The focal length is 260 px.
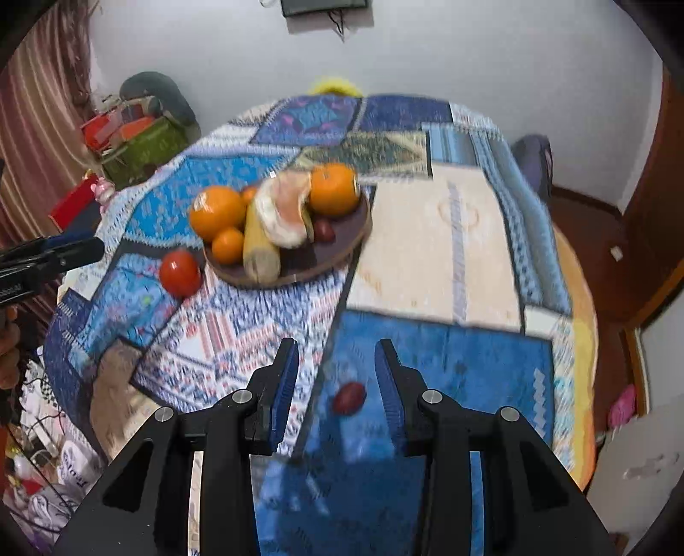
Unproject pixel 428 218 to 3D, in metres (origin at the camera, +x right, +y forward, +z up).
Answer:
(0.107, 0.280, 0.074)

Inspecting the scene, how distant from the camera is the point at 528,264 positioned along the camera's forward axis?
0.767 ft

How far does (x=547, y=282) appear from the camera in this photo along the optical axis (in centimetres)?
21.7

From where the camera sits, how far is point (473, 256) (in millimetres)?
245

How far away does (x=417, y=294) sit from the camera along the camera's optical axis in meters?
0.228

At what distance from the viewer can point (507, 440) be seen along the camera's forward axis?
0.052 meters

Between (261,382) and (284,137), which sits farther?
(284,137)

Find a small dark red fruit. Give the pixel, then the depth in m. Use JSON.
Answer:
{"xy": [349, 397], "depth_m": 0.172}

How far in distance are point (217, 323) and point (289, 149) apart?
1.261 feet

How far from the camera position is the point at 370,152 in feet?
1.350

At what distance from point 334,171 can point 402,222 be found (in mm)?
94

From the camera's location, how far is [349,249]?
24.3 cm

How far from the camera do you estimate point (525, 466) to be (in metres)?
0.043

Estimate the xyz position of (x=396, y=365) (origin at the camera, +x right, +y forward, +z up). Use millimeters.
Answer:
(24, 98, -32)

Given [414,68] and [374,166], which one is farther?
[414,68]

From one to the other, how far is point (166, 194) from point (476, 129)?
602 millimetres

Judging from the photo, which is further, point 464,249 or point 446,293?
point 464,249

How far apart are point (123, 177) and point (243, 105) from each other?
84.2cm
